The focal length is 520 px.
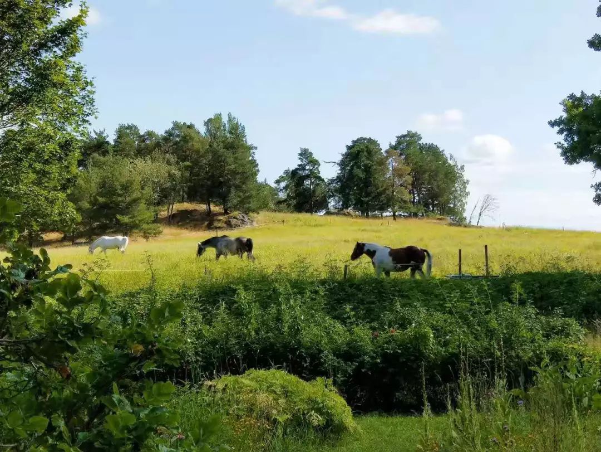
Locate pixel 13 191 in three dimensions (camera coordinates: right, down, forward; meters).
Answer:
(-11.00, -1.32, 20.02)

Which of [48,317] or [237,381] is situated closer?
[48,317]

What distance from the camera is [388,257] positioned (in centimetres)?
1984

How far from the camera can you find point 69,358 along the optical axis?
2.46 m

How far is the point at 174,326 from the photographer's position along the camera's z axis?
893 cm

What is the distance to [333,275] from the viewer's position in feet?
55.4

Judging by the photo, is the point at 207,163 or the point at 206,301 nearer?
the point at 206,301

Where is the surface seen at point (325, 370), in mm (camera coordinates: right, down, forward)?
(384, 2184, 7910)

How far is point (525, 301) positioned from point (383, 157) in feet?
210

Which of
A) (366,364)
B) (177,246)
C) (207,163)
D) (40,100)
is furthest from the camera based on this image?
(207,163)

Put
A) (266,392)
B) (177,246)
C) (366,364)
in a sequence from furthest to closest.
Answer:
(177,246) > (366,364) > (266,392)

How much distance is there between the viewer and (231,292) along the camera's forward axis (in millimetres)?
13008

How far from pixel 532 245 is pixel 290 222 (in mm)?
33723

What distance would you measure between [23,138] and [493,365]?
19553 mm

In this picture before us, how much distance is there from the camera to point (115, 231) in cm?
5475

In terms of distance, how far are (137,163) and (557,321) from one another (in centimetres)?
6343

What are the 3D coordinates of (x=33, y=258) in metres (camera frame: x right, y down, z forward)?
(-1.18, 0.14, 2.30)

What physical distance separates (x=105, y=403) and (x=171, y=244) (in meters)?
40.9

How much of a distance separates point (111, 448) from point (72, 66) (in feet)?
76.1

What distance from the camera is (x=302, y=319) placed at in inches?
349

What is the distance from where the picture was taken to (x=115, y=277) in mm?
19141

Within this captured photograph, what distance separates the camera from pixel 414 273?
19422mm

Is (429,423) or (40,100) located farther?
(40,100)
